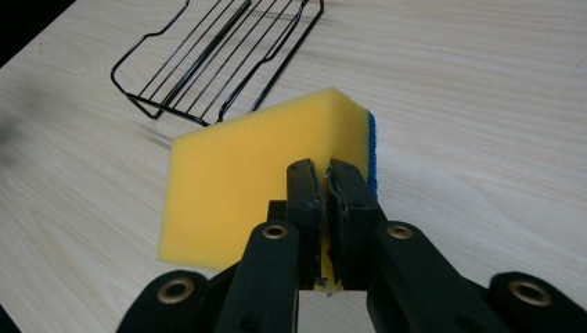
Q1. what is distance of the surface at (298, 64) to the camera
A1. Judging by eye, the surface at (298, 64) is 0.31 m from the camera.

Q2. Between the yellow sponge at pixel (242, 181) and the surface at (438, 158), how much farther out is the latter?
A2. From the viewpoint, the surface at (438, 158) is farther than the yellow sponge at pixel (242, 181) by approximately 0.08 m.

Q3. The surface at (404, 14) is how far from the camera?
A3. In this image, the depth of the surface at (404, 14) is roughly 0.30 m.

